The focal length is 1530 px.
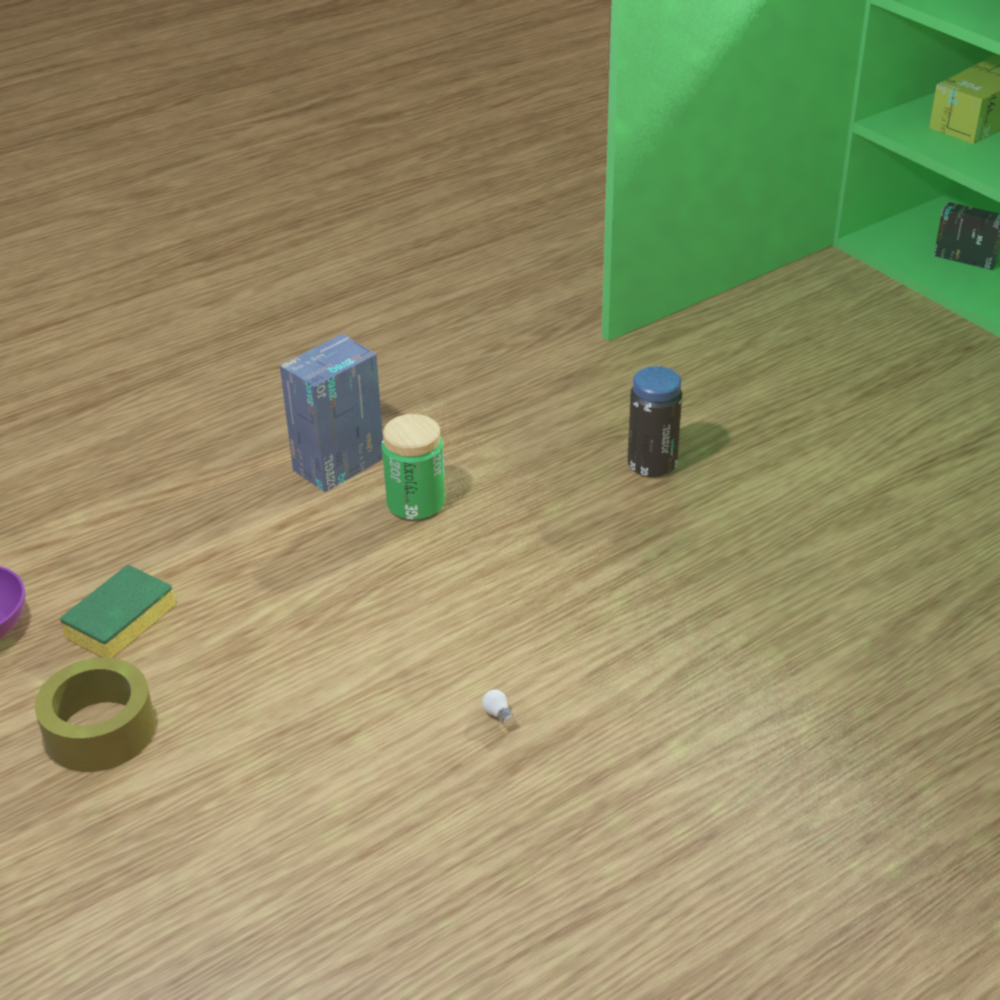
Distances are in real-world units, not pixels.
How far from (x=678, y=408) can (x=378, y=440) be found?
14.18 inches

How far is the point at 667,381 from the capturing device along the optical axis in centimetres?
176.4

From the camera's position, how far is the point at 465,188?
2.41 metres

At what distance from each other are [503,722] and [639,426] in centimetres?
44.2

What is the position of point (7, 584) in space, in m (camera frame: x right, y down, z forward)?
(-0.532, 0.091, 1.655)

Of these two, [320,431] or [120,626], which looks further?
[320,431]

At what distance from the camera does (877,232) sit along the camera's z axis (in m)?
2.25

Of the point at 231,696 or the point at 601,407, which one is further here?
the point at 601,407

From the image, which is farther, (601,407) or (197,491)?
(601,407)

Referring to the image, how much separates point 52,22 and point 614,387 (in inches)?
64.14

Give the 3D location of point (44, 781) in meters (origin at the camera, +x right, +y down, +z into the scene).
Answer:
(-0.437, 0.270, 1.471)

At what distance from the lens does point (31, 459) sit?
6.148 feet

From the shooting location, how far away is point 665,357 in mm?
2029

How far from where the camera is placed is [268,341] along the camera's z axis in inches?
81.65

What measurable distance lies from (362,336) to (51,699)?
2.506 ft

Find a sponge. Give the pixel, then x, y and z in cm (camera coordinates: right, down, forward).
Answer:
(117, 611), at (-40.3, 11.7, 161.5)

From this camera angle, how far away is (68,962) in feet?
4.31

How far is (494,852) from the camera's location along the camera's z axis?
1.40 metres
